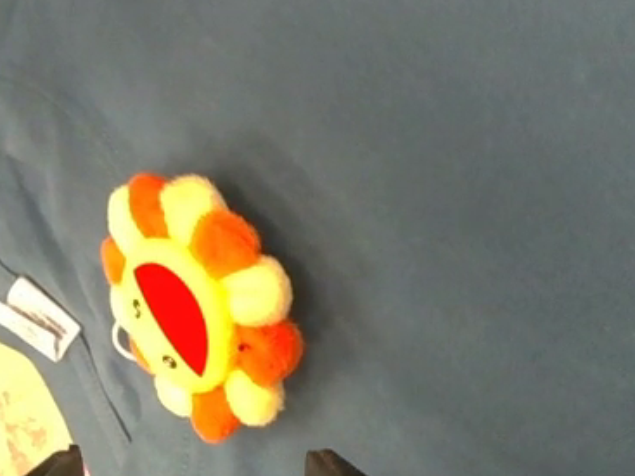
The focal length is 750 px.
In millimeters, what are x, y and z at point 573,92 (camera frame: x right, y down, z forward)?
(43, -25, 138)

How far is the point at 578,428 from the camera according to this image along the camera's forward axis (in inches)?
5.80

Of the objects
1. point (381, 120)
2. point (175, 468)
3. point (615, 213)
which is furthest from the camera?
point (175, 468)

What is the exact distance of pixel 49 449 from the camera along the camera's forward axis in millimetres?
264

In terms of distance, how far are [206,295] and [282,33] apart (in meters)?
0.06

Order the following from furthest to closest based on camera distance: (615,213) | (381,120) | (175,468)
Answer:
(175,468)
(381,120)
(615,213)

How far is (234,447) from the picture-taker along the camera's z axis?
0.659 ft

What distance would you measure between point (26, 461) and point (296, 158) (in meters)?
0.18

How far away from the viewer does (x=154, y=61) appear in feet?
0.63

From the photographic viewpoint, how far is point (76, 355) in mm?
235

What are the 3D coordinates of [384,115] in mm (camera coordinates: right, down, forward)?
(13, -25, 159)

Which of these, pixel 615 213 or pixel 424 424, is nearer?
pixel 615 213

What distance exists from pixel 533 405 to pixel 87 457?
0.16m

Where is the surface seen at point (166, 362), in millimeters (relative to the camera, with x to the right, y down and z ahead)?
(-38, 31, 182)

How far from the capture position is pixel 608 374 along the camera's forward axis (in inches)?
5.62

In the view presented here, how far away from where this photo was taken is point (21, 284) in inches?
9.50

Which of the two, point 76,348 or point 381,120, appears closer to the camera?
point 381,120

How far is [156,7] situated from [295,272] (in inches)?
2.97

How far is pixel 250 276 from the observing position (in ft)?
0.53

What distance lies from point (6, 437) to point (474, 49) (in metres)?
0.23

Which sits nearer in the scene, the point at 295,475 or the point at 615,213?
the point at 615,213

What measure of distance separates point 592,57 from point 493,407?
0.07 metres

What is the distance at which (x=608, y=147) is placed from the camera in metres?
0.14
